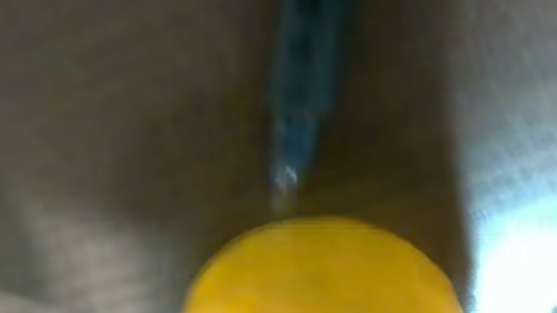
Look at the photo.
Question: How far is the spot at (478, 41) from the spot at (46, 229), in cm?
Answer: Approximately 8.0 centimetres

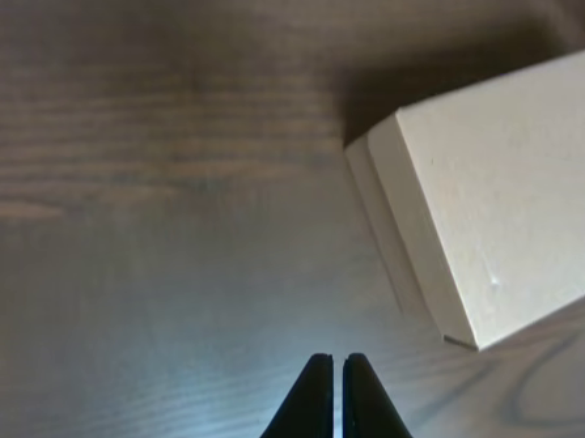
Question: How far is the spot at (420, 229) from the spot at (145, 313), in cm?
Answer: Approximately 18.5 centimetres

